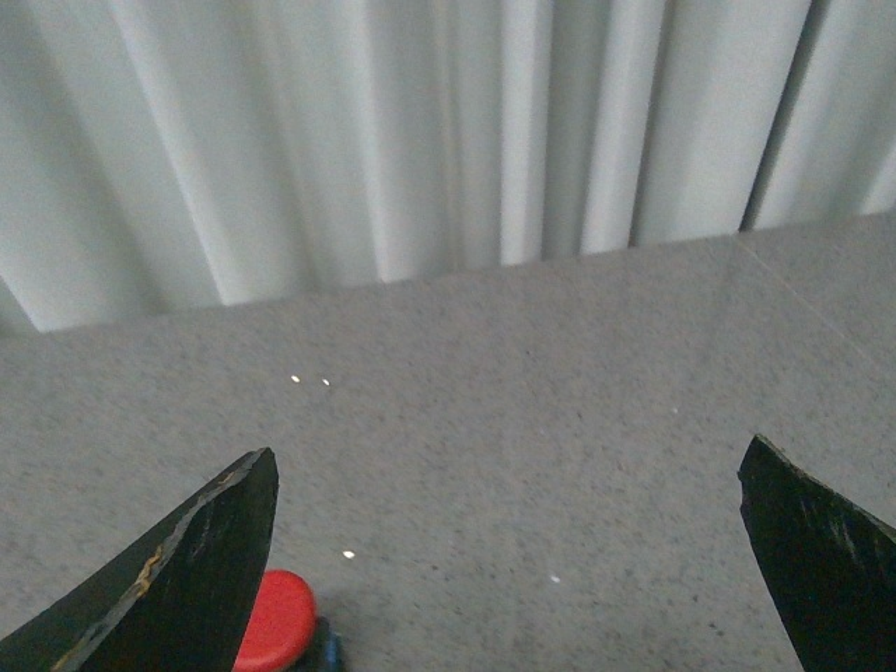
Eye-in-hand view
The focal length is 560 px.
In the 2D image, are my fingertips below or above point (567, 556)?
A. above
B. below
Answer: A. above
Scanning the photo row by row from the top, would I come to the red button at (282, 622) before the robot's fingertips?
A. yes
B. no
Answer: B. no
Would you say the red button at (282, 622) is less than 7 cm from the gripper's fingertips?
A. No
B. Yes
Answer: A. No
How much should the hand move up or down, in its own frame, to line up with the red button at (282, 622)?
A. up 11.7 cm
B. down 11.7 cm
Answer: B. down 11.7 cm
